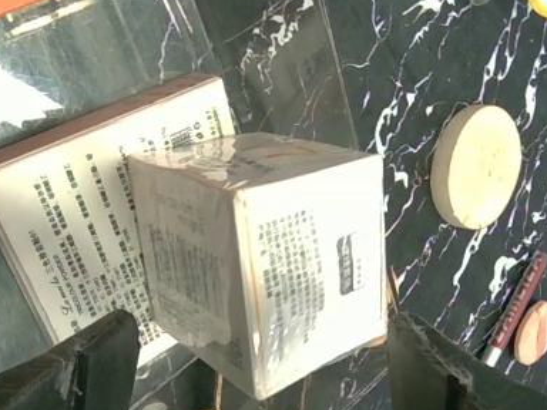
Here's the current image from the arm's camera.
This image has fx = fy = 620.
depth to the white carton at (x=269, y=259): 6.3 inches
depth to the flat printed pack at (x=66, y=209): 7.7 inches
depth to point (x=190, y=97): 7.8 inches
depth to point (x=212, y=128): 8.0 inches
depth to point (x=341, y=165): 6.6 inches
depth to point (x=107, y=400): 4.9 inches
